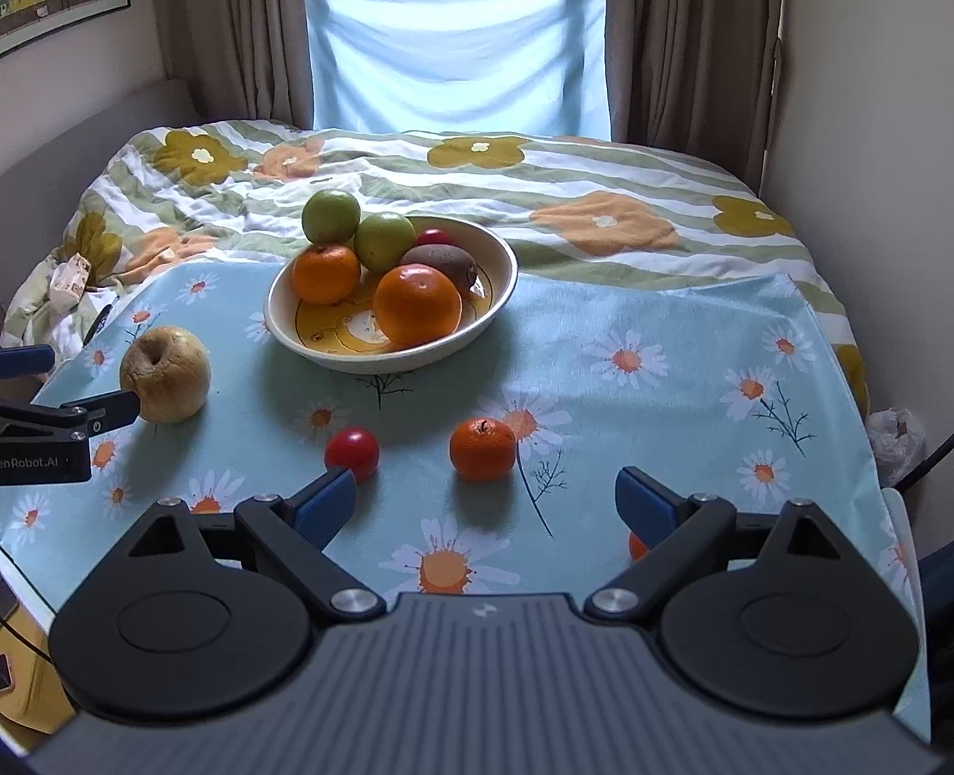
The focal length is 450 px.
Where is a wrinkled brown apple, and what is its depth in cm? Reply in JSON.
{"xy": [165, 373], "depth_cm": 24.5}
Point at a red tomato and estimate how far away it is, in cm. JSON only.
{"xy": [352, 450], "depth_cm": 23.7}
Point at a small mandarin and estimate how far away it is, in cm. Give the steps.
Position in the image: (482, 448)
Opposite edges: (449, 450), (516, 450)
Size in the image = 516 − 449 = 67 px
Physical size ≈ 3.7 cm
Depth = focal length × physical size / size in the image = 450 × 3.7 / 67 = 24.9 cm
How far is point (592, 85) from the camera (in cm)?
133.8
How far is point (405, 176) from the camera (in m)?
1.02
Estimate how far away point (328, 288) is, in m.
0.34
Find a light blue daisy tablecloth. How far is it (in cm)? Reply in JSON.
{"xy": [656, 388], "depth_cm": 29.3}
